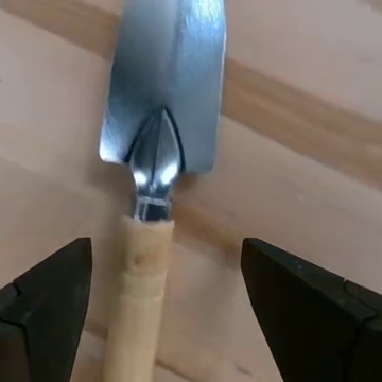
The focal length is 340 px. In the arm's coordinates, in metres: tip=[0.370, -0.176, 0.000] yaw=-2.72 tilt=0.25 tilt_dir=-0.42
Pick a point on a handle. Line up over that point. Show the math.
Handle: at (143, 269)
Spot straight below the gripper: (173, 248)
Gap right in the picture ≈ -0.009 m
Gap up in the picture ≈ -0.005 m
Picture right, in the arm's axes = (cos(yaw), sin(yaw)) = (cos(-2.72), sin(-2.72)) = (-0.912, -0.409)
Picture up, in the arm's axes = (-sin(yaw), cos(yaw)) = (0.409, -0.912)
Move = gap right × picture right + gap up × picture up = -0.009 × (-0.912, -0.409) + (-0.005) × (0.409, -0.912) = (0.006, 0.008) m
Target = tip + move = (0.370, -0.176) + (0.006, 0.008) = (0.376, -0.168) m
Distance to move = √(0.006² + 0.008²) = 0.010 m
Lined up to begin with (within 0.02 m)? 0.010 < 0.02, so yes
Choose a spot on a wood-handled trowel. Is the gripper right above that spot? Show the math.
Wood-handled trowel: at (160, 127)
Spot straight below the gripper: (173, 248)
Gap right in the picture ≈ -0.005 m
Gap up in the picture ≈ 0.038 m
Picture right, in the arm's axes = (cos(yaw), sin(yaw)) = (cos(-2.72), sin(-2.72)) = (-0.912, -0.409)
Picture up, in the arm's axes = (-sin(yaw), cos(yaw)) = (0.409, -0.912)
Move = gap right × picture right + gap up × picture up = -0.005 × (-0.912, -0.409) + 0.038 × (0.409, -0.912) = (0.020, -0.033) m
Target = tip + move = (0.370, -0.176) + (0.020, -0.033) = (0.390, -0.209) m
Distance to move = √(0.020² + (-0.033)²) = 0.039 m
Lined up (within 0.02 m)? 0.039 ≥ 0.02, so no
